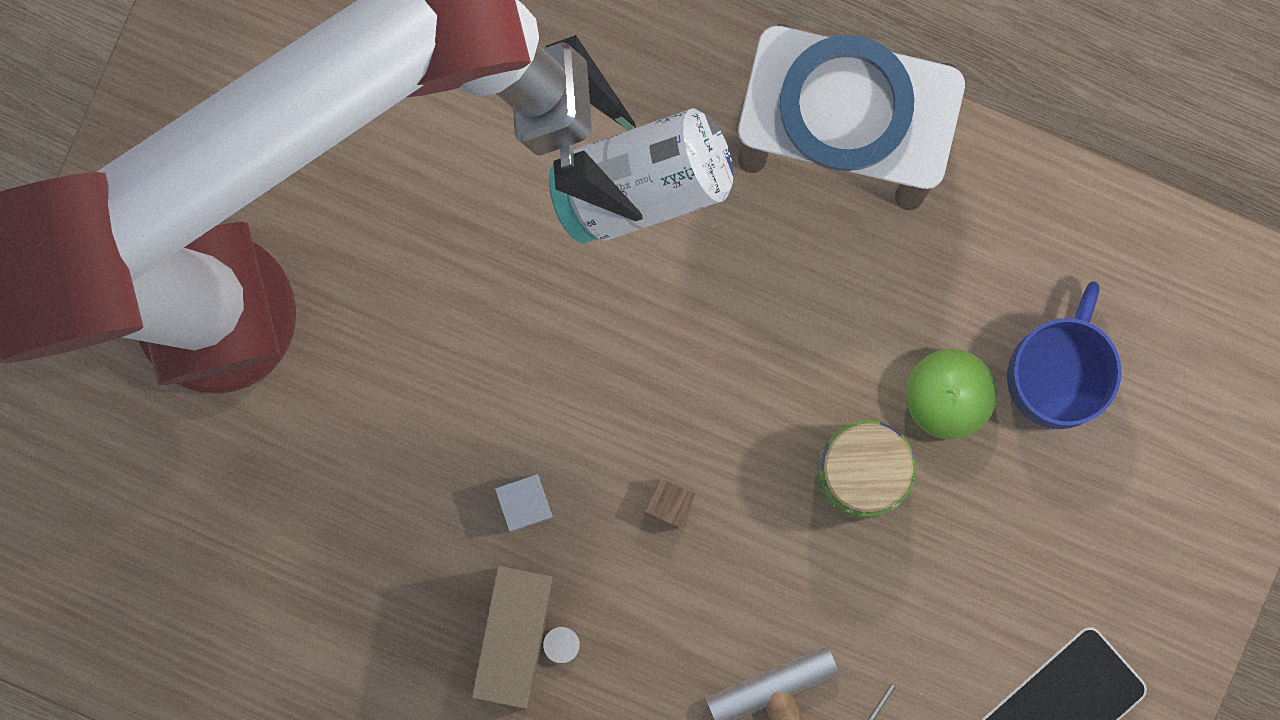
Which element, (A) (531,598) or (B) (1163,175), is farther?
(B) (1163,175)

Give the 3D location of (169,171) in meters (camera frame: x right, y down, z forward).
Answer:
(-0.326, -0.131, 3.646)

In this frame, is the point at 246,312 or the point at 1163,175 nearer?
the point at 246,312

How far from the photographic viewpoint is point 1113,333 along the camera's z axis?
4383 millimetres

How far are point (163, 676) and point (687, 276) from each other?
548mm

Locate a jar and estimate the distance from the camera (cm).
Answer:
(652, 175), 401.0 cm

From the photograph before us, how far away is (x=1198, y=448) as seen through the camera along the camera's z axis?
4.38 meters

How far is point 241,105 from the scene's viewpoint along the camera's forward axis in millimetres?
3690

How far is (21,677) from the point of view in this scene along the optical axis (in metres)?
4.37

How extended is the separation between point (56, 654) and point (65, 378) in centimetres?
23.0

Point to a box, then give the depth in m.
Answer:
[513,637], 4.277 m

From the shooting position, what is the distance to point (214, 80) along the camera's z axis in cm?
439.3

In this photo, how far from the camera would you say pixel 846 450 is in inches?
168.24

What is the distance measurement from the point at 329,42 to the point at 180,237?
0.19 m

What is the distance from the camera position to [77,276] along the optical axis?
358.2cm

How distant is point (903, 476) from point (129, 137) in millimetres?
709

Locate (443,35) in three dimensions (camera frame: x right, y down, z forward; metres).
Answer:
(-0.141, -0.233, 3.772)

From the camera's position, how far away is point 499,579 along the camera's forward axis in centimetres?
428.0

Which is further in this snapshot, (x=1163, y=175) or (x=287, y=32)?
(x=1163, y=175)
